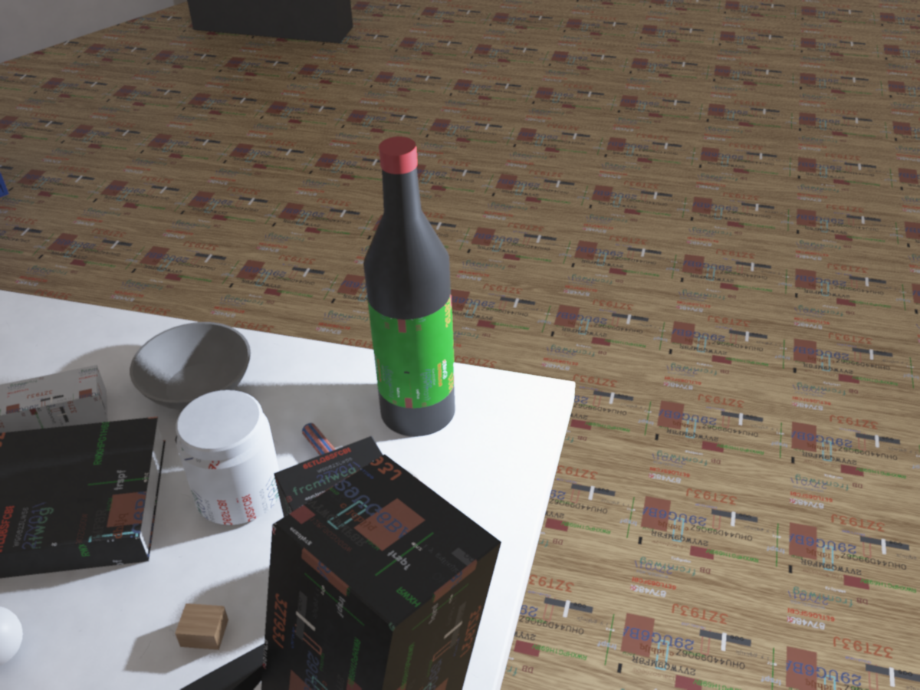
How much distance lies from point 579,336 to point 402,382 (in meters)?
1.22

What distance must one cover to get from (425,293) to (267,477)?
0.22m

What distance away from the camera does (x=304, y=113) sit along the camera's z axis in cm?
286.7

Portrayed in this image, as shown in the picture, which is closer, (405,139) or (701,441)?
(405,139)

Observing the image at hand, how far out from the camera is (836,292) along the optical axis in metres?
2.19

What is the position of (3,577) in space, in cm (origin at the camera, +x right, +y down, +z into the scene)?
(-39.5, 20.1, 85.6)

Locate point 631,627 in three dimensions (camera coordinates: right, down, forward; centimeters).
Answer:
(27.3, 45.0, 157.3)

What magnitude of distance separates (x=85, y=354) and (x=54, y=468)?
0.656ft

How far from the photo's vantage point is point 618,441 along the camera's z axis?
1872 millimetres

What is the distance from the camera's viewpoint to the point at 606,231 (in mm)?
2387

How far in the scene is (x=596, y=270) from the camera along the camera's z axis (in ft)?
7.46

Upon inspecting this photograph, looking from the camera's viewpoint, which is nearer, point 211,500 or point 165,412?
point 211,500

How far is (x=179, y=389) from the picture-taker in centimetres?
102.2

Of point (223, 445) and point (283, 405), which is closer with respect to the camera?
point (223, 445)

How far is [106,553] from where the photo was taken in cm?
85.1

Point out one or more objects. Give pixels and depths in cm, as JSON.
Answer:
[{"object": "bottle", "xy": [409, 303], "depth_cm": 85.7}, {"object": "jar", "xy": [228, 457], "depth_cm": 83.3}]

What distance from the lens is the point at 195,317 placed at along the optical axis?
2186mm

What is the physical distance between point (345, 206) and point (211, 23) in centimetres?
119.2
